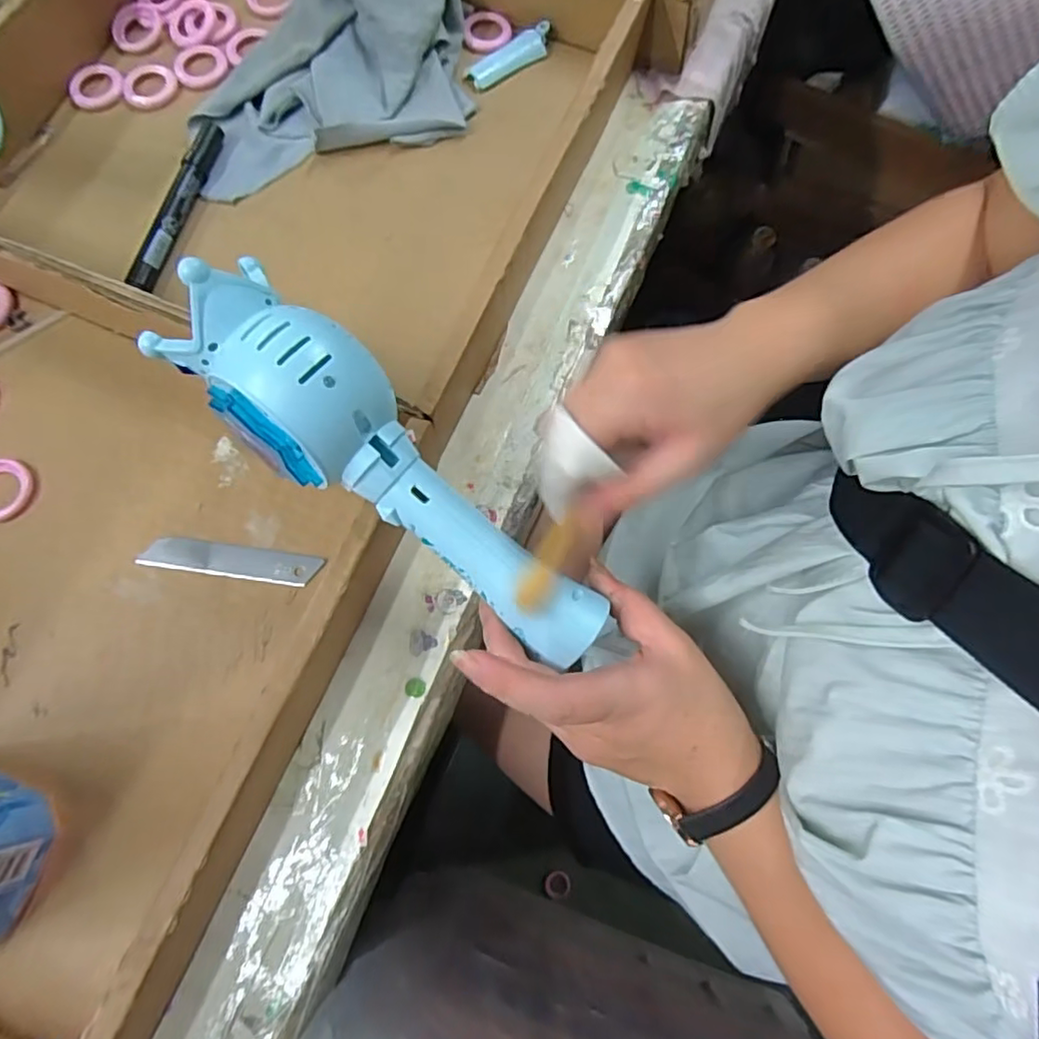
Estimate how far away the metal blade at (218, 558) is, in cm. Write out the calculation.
Opposite edges: (146, 549), (316, 573)
Actual span ≈ 9.7 cm
Span in the image = sqrt((316 - 146)^2 + (573 - 549)^2) = 172 px
Focal length ≈ 610 px
Distance from the camera = focal length * actual span / span in the image = 610 * 9.7 / 172 = 34.4 cm
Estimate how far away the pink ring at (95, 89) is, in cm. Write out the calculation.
Opposite edges: (67, 87), (123, 87)
Actual span ≈ 4.0 cm
Span in the image = 123 - 67 = 56 px
Distance from the camera = focal length * actual span / span in the image = 610 * 4.0 / 56 = 43.6 cm
